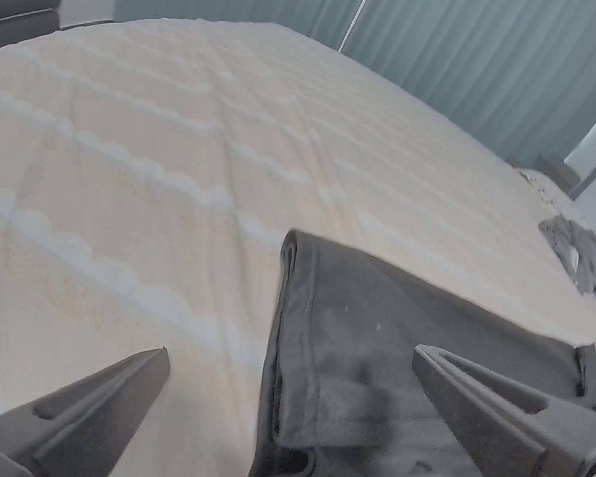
**Question:** What's the distance to point <327, 210> from the camera position?
**Answer:** 8.5 inches

**Question:** what depth is point <507, 54> at
**Answer:** 41.6 inches

**Question:** Does the gap between the lens and point <262, 147> exceed 5 inches? Reply YES or NO.
**Answer:** YES

**Question:** the camera and point <288, 144> less than 4.5 inches apart? Reply YES or NO.
**Answer:** NO

